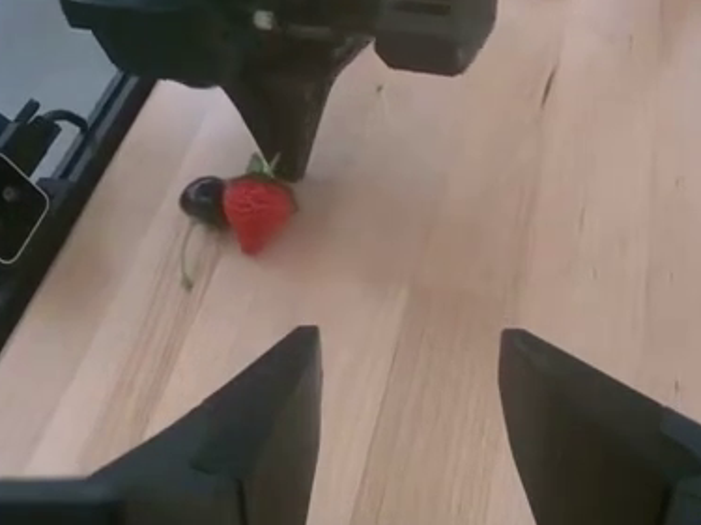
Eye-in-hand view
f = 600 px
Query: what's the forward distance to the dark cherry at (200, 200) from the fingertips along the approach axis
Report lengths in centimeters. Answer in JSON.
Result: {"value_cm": 18.7}
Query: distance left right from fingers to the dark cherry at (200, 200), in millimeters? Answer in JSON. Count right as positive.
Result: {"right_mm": -86}
